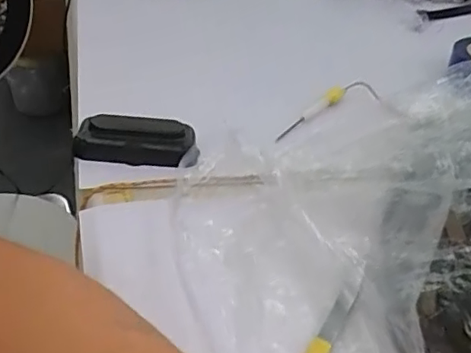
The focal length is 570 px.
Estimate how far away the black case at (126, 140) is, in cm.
50.5
